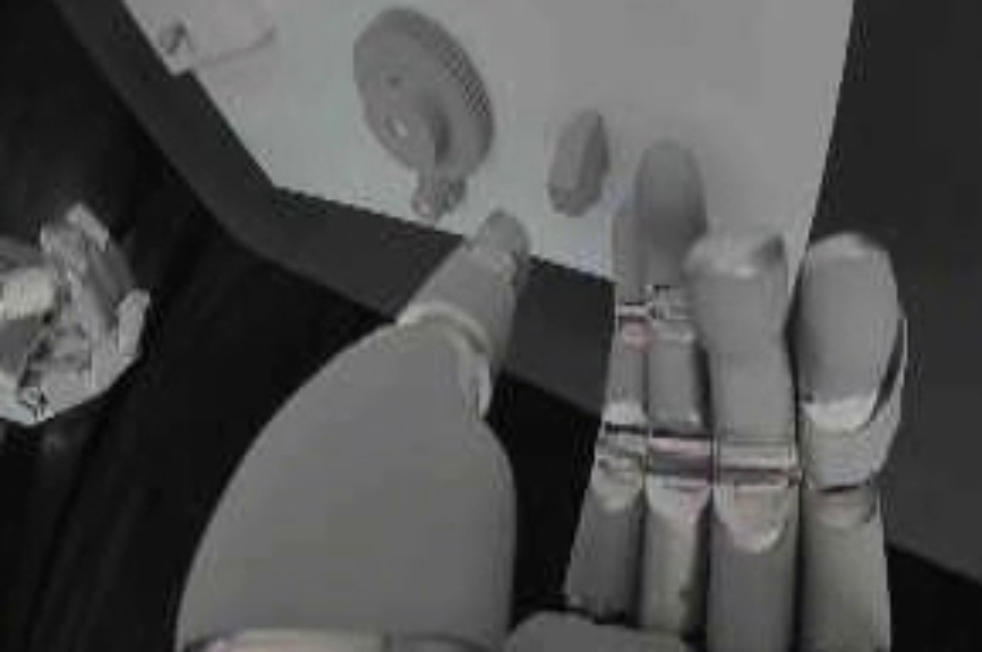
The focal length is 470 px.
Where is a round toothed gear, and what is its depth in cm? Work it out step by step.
Position in the image: (423, 89)
Endpoints: (376, 17), (467, 176)
Span in the image = √((467 − 376)² + (176 − 17)²) = 183 px
Physical span ≈ 6.0 cm
Distance = focal length × physical span / span in the image = 470 × 6.0 / 183 = 15.4 cm
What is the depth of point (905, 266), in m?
0.130
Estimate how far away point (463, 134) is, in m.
0.160
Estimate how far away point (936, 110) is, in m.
0.089
